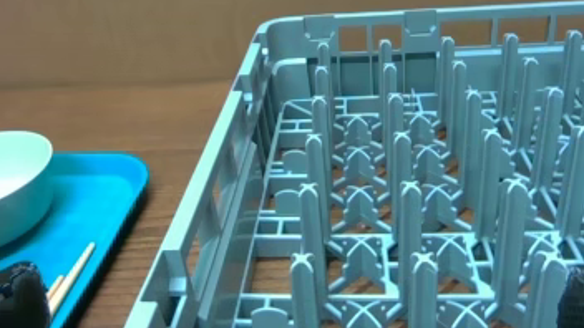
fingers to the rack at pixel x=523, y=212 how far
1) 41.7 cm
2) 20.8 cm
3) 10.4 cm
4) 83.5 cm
2)
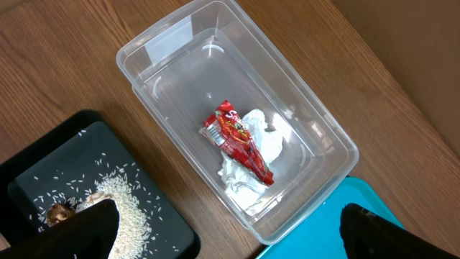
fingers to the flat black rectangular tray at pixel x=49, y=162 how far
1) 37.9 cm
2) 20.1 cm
1)
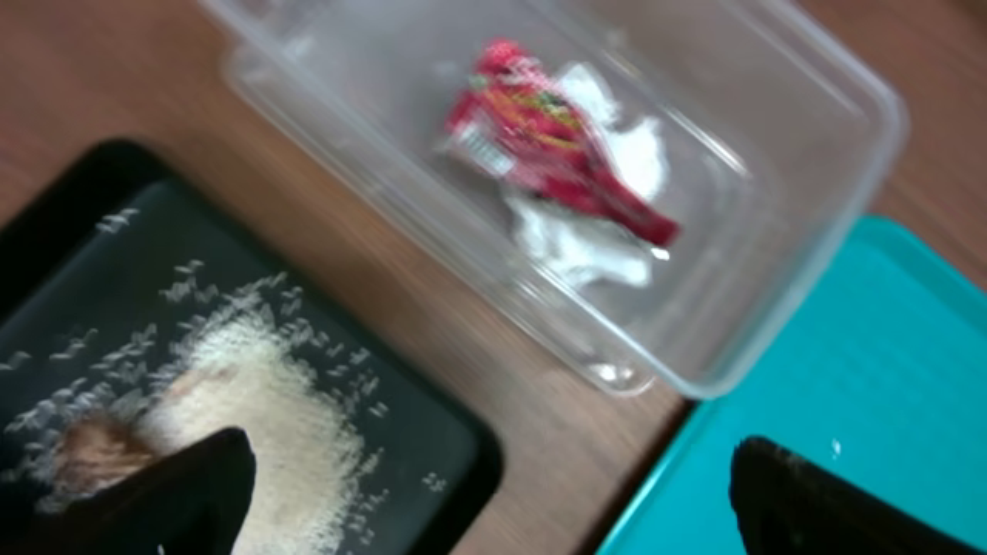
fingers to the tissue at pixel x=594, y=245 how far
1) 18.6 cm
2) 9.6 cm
1)
